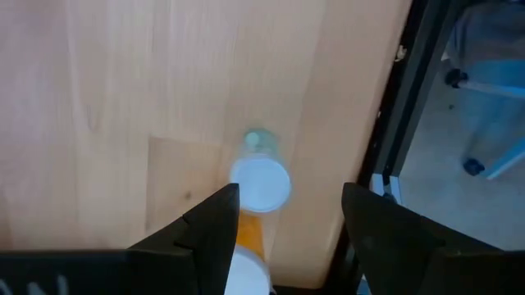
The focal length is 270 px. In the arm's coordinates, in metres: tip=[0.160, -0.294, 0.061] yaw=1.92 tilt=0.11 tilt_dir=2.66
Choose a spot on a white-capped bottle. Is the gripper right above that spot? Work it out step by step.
White-capped bottle: at (262, 182)
Spot straight below the gripper: (285, 185)
Error right in the picture ≈ -0.010 m
Error up in the picture ≈ 0.002 m
Picture right, in the arm's axes = (cos(yaw), sin(yaw)) = (cos(1.92), sin(1.92)) = (-0.342, 0.940)
Picture up, in the arm's axes = (-sin(yaw), cos(yaw)) = (-0.940, -0.342)
Move = error right · picture right + error up · picture up = -0.010 · (-0.342, 0.940) + 0.002 · (-0.940, -0.342) = (0.002, -0.010) m
Goal = tip + move = (0.160, -0.294) + (0.002, -0.010) = (0.162, -0.304) m
Distance to move = √(0.002² + (-0.010)²) = 0.010 m
Lined up (within 0.02 m)? 0.010 < 0.02, so yes
